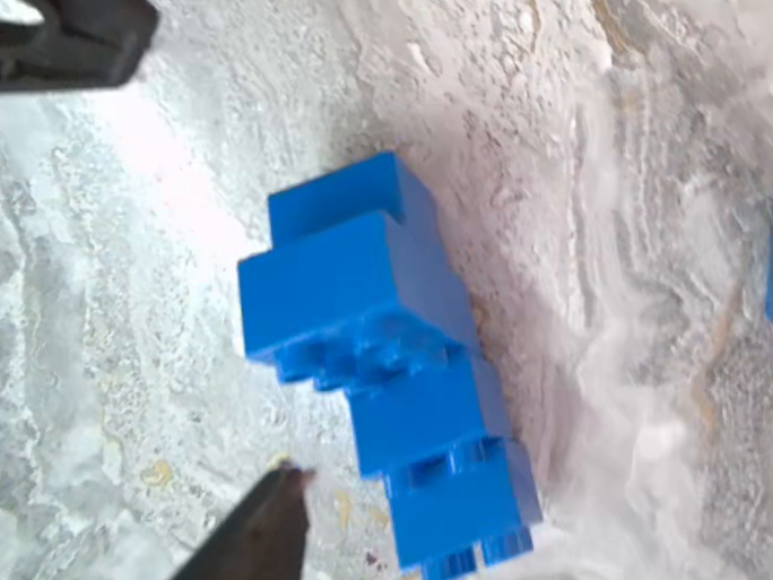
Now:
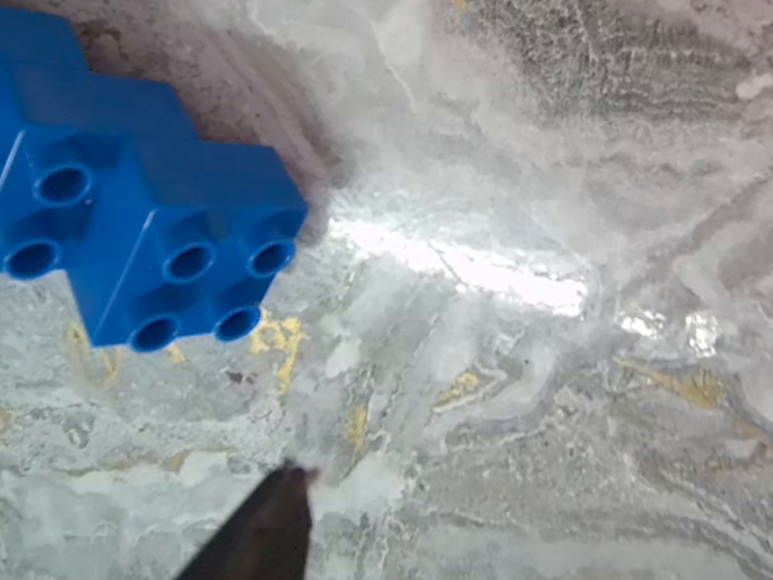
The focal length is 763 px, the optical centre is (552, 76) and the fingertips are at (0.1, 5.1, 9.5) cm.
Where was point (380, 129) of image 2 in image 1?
[598, 481]
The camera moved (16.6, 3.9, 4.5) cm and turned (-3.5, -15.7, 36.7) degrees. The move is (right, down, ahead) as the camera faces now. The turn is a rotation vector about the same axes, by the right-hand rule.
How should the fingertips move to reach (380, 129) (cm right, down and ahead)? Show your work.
In image 1: (598, 481)
Lens distortion: small
With the camera's turn undone = (598, 481) rotated by (3.5, 15.7, -36.7) degrees = (1041, 281)
Parallax in x = 1041 - 380 = 661 px
Pixels from centre = 1041 - 552 = 489 px
Depth = (focal length * move right - pixels from centre * move ahead) / parallax = (763 * 16.6 - 489 * 4.5) / 661 = (12665.8 - 2200.5) / 661 = 10465.3 / 661 = 15.8 cm
Right of the camera = (x - centre x) * depth / focal length = (380 - 552) * 15.8 / 763 = -3.6 cm
Down from the camera = (y - centre y) * depth / focal length = (129 - 76) * 15.8 / 763 = 1.1 cm
Offset = (right, down, depth) - fingertips = (-3.6, 1.1, 15.8) - (0.1, 5.1, 9.5) = (-3.7, -4.0, 6.3) cm
If I closed now, would that point be between the fingertips? no
